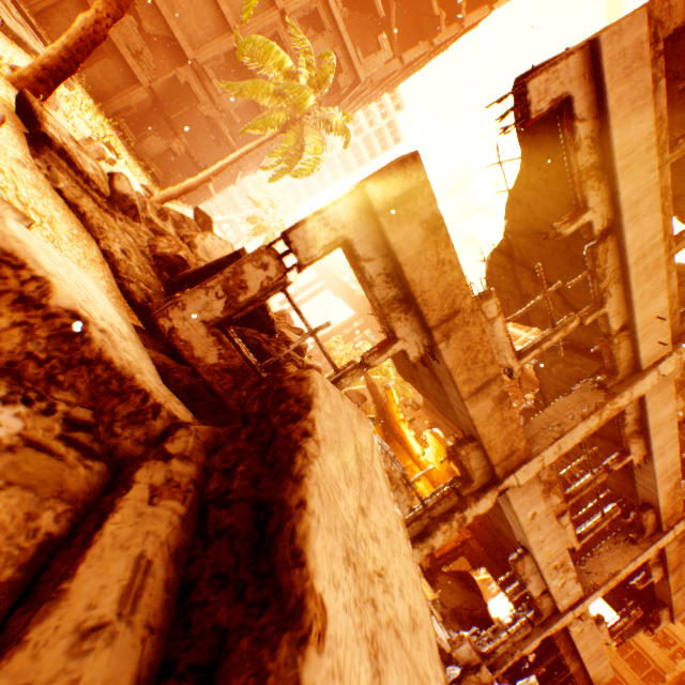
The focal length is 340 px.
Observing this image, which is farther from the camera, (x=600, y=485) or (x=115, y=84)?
(x=115, y=84)

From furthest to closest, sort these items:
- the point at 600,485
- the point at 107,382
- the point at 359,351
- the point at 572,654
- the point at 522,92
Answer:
the point at 359,351 → the point at 600,485 → the point at 572,654 → the point at 522,92 → the point at 107,382

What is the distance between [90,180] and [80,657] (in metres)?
7.14

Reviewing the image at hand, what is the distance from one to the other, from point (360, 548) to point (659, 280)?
5929mm

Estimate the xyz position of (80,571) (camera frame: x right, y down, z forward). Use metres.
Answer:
(-1.16, 1.01, 1.52)

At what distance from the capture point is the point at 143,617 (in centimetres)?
149

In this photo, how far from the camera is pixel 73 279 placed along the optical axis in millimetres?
2520

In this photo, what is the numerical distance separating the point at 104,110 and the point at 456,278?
990 inches

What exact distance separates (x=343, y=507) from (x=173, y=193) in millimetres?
16577

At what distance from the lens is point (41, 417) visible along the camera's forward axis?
1.97m

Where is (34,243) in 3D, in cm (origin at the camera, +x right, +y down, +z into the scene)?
(-204, -66, 227)

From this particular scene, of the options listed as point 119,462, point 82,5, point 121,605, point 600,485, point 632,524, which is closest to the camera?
point 121,605

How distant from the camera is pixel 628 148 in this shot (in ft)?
13.7

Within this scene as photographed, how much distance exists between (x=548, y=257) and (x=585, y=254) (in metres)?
1.76

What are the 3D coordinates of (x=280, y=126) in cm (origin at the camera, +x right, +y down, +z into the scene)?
(-295, -1035, 1644)

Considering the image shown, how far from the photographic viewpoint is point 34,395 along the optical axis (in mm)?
2000

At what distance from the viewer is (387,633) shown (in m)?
1.94

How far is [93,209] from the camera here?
572cm

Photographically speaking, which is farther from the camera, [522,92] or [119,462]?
[522,92]

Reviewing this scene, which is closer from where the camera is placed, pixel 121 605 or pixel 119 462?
pixel 121 605

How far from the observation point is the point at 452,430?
20078mm

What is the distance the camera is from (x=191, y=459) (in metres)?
2.25

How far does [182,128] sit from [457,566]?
43450 millimetres
